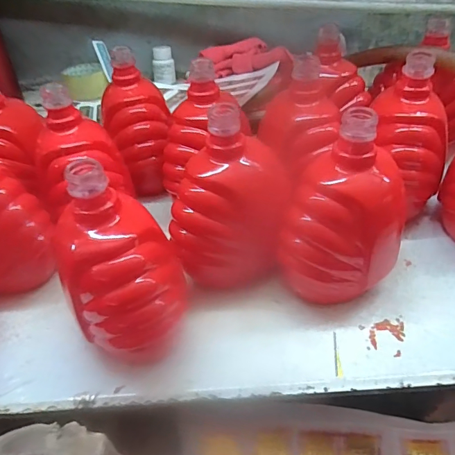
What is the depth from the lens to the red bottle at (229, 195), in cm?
36.8
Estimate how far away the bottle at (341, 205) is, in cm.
34.3
